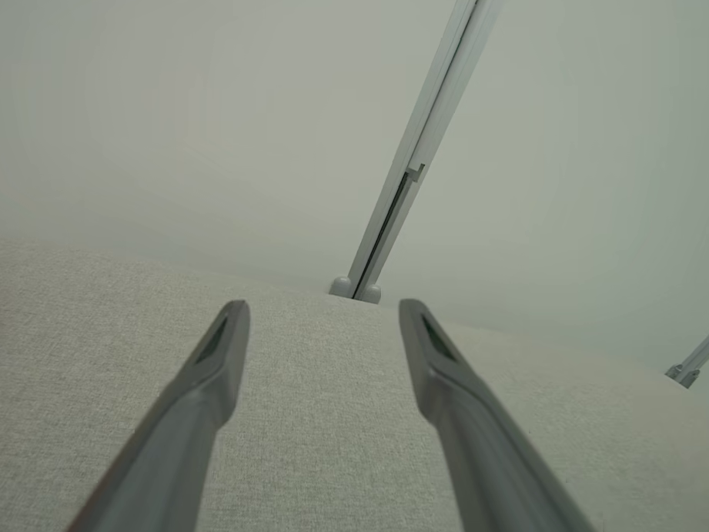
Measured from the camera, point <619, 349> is 103 centimeters away.
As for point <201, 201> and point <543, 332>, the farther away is point <543, 332>.
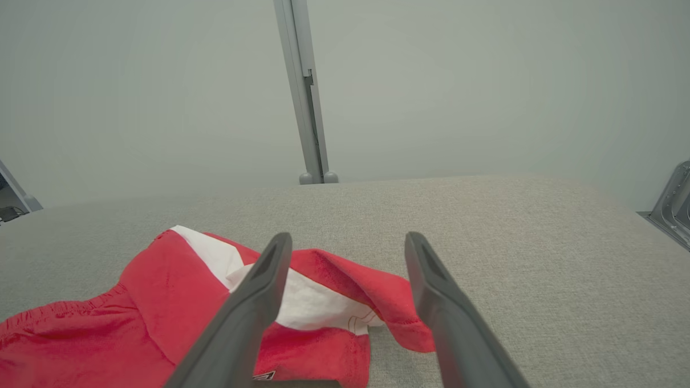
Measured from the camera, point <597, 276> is 25 centimeters away.
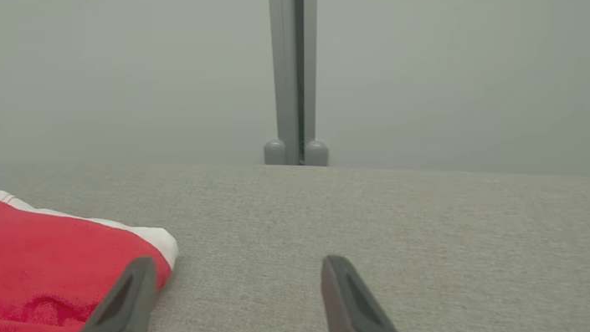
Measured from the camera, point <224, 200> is 35 centimeters away.
